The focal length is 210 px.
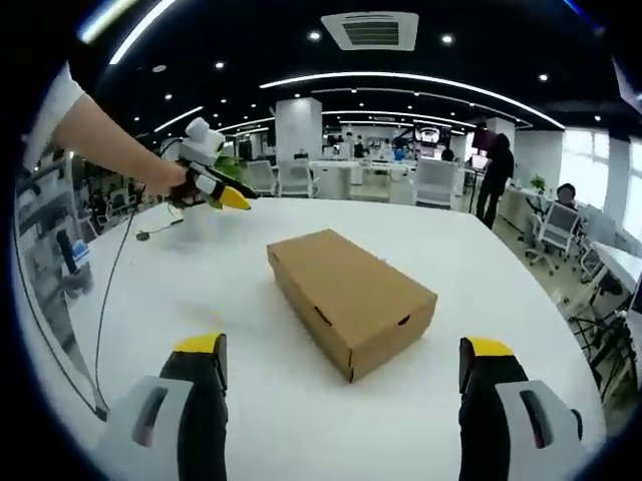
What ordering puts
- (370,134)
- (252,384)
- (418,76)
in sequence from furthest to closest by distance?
(370,134)
(418,76)
(252,384)

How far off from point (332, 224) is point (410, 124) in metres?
5.987

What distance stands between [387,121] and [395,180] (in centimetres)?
367.4

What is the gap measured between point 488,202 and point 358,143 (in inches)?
146.60

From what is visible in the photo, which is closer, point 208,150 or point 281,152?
point 208,150

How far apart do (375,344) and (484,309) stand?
0.296m

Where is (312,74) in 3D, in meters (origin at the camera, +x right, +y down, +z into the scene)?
(-0.455, -3.195, 3.023)

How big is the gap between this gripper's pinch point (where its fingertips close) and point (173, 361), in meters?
0.108

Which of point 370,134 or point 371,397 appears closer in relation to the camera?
point 371,397

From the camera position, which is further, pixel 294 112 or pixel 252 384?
pixel 294 112

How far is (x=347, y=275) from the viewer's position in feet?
1.060

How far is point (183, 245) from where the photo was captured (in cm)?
62.7

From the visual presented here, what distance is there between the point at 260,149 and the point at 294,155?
3.659 ft

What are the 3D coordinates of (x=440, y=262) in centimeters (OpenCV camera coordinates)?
(28.7, 5.0, 53.4)

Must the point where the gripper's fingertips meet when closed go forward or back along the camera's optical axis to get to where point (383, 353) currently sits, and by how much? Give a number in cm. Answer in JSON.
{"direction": "forward", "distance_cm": 12.1}

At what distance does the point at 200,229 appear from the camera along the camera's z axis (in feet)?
2.192

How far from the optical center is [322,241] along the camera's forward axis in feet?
1.427

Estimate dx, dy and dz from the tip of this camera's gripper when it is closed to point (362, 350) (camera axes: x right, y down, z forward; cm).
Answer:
(1.8, 6.2, 8.5)

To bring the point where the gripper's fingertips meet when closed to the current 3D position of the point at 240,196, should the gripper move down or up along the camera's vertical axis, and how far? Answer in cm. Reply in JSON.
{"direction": "up", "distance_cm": 12.7}

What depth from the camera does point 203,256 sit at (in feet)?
1.837

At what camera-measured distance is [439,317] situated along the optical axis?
0.351 metres

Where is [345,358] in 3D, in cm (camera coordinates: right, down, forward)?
(1.0, 13.2, 22.0)

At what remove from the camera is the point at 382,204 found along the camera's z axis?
3.384ft

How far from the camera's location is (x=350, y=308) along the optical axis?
0.255 meters

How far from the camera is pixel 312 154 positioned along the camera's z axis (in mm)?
5127

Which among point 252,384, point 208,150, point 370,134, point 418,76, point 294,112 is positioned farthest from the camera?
point 370,134

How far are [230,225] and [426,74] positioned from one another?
4.042 metres
